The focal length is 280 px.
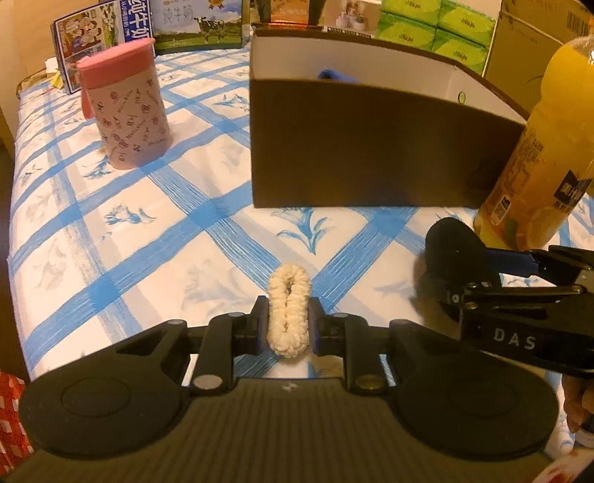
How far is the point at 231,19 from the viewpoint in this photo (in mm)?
577

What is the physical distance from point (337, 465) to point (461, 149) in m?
0.249

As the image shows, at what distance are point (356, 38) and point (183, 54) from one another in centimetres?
54.4

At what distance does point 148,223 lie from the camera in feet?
0.740

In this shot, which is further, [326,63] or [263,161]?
[326,63]

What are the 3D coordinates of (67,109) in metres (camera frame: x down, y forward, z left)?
(-0.273, 0.409, 0.482)

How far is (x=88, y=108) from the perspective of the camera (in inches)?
9.31

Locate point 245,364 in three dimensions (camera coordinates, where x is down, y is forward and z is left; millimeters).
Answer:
(81, 159, 28)

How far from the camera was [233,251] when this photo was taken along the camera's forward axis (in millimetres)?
214

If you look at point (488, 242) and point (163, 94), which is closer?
point (488, 242)

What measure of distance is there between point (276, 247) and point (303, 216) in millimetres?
40

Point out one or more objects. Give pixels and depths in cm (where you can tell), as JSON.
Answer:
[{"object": "cream scrunchie", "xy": [289, 310], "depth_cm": 14.6}, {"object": "cardboard carton", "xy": [535, 40]}]

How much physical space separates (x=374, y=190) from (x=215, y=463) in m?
0.235

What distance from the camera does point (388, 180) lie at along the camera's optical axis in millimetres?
229

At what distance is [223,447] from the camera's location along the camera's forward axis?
4.0cm

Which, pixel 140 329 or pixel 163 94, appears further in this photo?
pixel 163 94

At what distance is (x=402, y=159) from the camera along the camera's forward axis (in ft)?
0.689

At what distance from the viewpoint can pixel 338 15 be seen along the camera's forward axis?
0.506 meters
